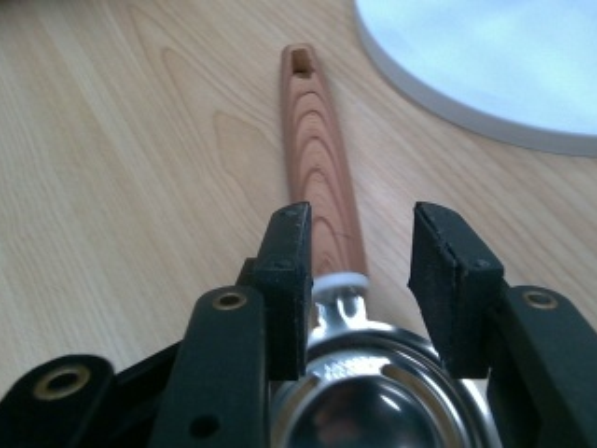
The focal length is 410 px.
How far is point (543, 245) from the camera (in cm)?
14.1
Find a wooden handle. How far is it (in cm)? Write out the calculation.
Position in the image: (318, 174)
Endpoints: (288, 166), (343, 156)
Apparent size = sqrt((343 - 288)^2 + (166 - 156)^2) = 56 px
Physical size: about 2.2 cm
Depth = focal length * physical size / apparent size = 410 * 2.2 / 56 = 16.1 cm
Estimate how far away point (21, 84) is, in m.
0.21
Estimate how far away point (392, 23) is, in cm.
18.7
